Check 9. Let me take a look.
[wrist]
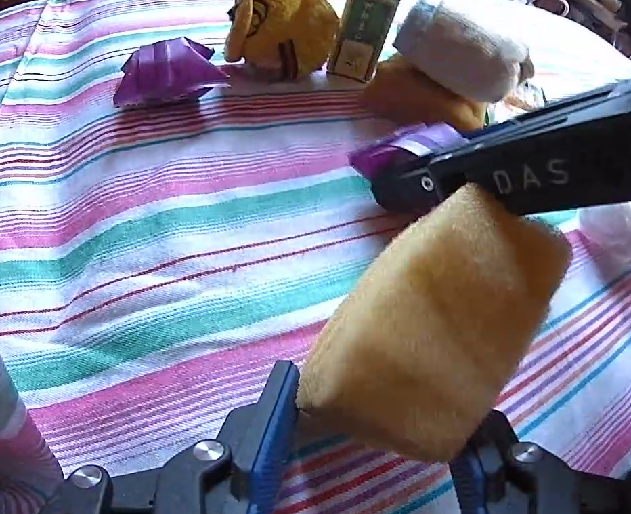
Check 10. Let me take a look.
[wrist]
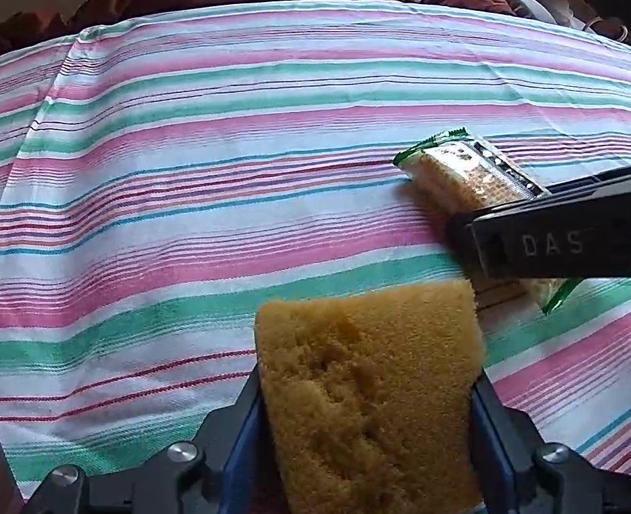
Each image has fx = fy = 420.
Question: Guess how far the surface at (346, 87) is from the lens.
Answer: 25.8 cm

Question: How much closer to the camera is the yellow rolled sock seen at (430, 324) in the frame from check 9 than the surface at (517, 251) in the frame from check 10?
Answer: 2.2 cm

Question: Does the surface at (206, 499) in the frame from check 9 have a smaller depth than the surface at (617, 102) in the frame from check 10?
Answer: Yes

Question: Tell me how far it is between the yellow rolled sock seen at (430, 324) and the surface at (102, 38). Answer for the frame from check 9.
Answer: 29.7 cm

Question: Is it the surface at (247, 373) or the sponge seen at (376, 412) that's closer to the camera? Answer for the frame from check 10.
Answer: The sponge seen at (376, 412)

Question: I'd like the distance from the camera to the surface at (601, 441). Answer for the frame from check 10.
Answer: 11.9 cm

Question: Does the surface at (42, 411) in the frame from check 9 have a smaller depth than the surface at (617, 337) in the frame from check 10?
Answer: Yes

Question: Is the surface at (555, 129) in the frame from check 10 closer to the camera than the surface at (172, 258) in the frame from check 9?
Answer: No

